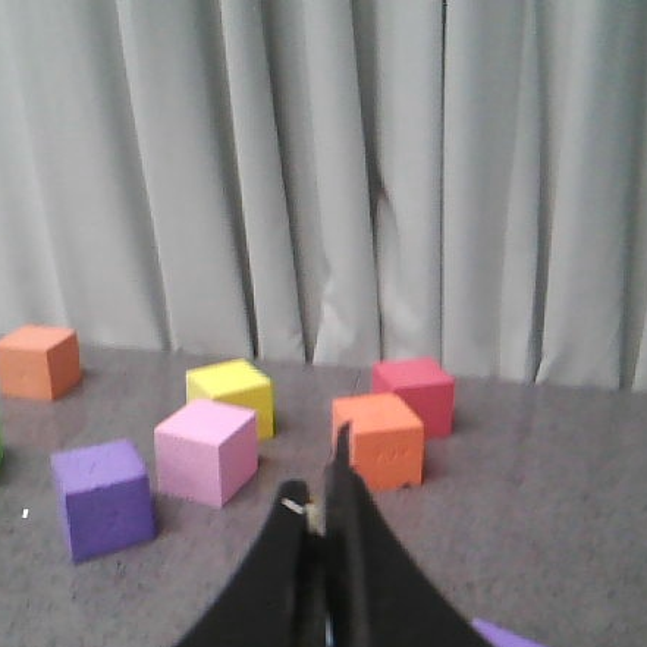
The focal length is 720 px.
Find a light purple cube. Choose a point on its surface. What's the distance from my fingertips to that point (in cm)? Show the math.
Where the fingertips would meet: at (327, 533), depth ≈ 11.7 cm
Light purple cube: at (103, 490), depth ≈ 50.6 cm
Forward = object depth - fingertip depth = 50.6 - 11.7 = 38.9 cm
Right of the fingertips ≈ -14.7 cm
Down from the fingertips ≈ 7.7 cm
Straight-line distance = sqrt(forward^2 + right^2 + down^2) = sqrt(38.9^2 + (-14.7)^2 + 7.7^2) = 42.3 cm
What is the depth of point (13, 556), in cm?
52.3
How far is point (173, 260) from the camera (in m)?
0.834
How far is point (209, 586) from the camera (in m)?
0.495
